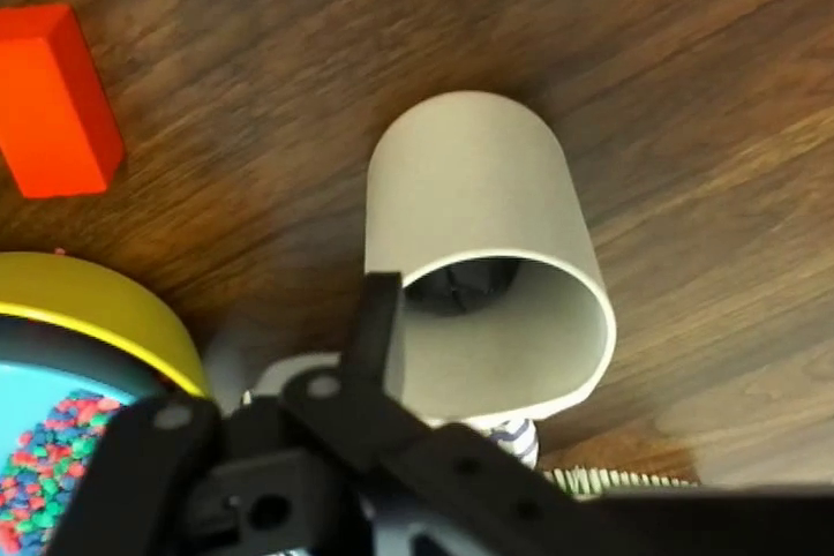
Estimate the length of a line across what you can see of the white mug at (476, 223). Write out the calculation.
True size ≈ 12.0 cm
Edges: (453, 93), (512, 418)
Size in the image = √((512 - 453)² + (418 - 93)²) = 330 px
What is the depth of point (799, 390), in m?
0.448
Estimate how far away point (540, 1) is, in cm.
30.6
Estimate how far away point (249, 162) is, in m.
0.334
